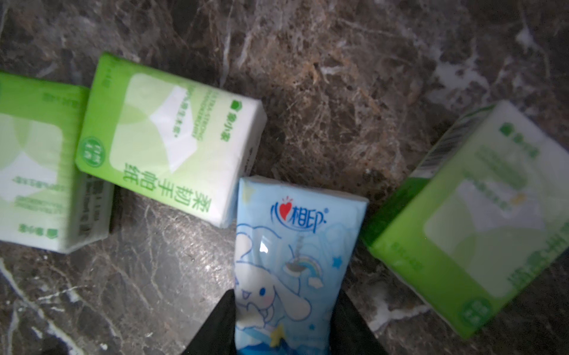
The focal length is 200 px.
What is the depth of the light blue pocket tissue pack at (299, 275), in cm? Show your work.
Physical size: about 4.2 cm
Opposite edges: (234, 263), (341, 283)
Apparent size = sqrt((341 - 234)^2 + (283 - 263)^2) = 109 px
Depth = focal length * physical size / apparent size = 200 * 4.2 / 109 = 7.7 cm
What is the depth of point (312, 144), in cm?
10.5
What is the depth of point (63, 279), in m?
0.122
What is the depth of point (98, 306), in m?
0.120
